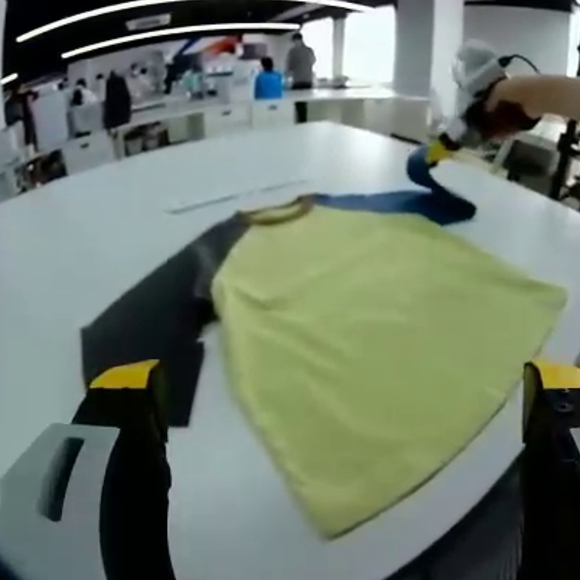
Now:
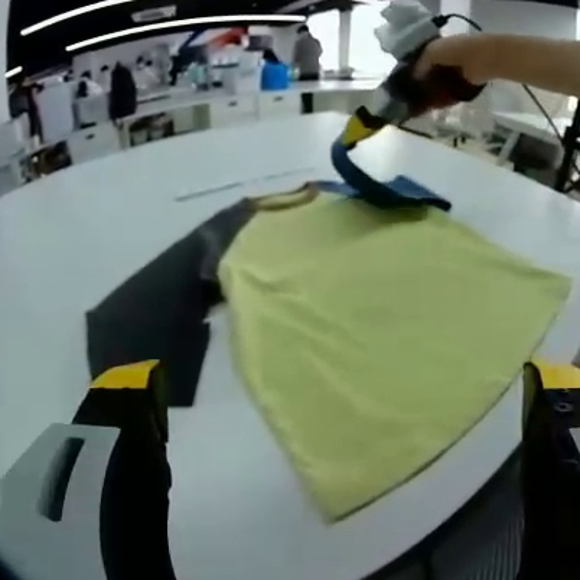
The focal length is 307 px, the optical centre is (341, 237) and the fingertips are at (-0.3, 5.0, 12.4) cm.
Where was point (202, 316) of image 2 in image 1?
[196, 336]
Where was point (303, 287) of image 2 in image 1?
[298, 305]
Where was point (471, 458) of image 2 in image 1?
[466, 474]
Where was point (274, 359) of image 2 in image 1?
[269, 379]
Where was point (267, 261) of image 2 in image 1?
[261, 279]
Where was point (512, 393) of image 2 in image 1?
[509, 404]
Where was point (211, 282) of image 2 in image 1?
[204, 300]
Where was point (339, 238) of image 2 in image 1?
[334, 253]
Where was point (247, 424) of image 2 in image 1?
[242, 443]
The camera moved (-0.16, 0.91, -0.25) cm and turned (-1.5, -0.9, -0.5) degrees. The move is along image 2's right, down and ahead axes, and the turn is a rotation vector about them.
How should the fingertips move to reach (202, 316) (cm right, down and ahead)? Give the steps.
Match in image 1: (196, 336)
Lens distortion: too large to triangulate
Estimated depth ≈ 26.6 cm
Right of the camera ≈ -13.4 cm
Down from the camera ≈ 7.6 cm
Offset = (right, down, depth) - fingertips = (-13.4, 7.6, 26.6) - (-0.3, 5.0, 12.4) = (-13.1, 2.6, 14.2) cm
Would the fingertips close on that exact spot? no
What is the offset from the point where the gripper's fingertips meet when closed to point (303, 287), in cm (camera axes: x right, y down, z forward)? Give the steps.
Match in image 1: (298, 305)
Lens distortion: small
Corrected for the turn = (298, 305) rotated by (1.5, 0.9, 0.5) degrees = (303, 296)
Shift in y = 296 - 287 = 9 px, too small to triangulate
Estimated depth ≈ 30.7 cm
Right of the camera = (x - centre x) · depth / focal length = (303 - 341) · 30.7 / 307 = -3.8 cm
Down from the camera = (y - centre y) · depth / focal length = (287 - 237) · 30.7 / 307 = 5.0 cm
Offset = (right, down, depth) - fingertips = (-3.8, 5.0, 30.7) - (-0.3, 5.0, 12.4) = (-3.5, 0.0, 18.3) cm
Would the fingertips close on that exact spot? no
